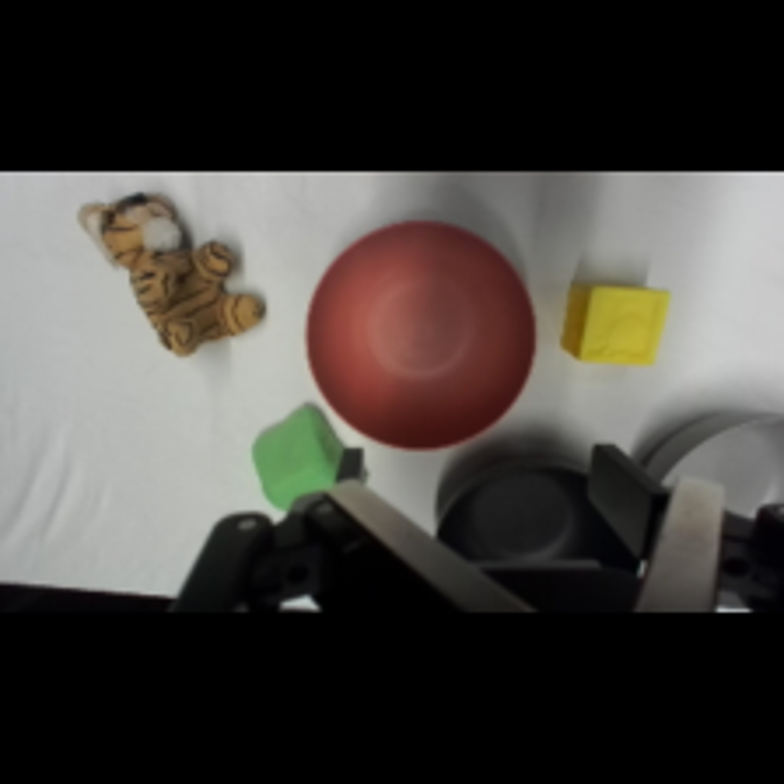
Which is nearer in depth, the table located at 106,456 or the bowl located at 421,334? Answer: The bowl.
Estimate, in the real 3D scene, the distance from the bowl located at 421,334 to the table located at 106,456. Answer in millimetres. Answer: About 354 millimetres.
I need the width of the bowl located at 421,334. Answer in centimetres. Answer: About 17.6 centimetres.
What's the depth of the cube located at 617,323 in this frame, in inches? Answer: About 12.5 inches.
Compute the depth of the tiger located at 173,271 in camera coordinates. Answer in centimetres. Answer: About 31.2 centimetres.
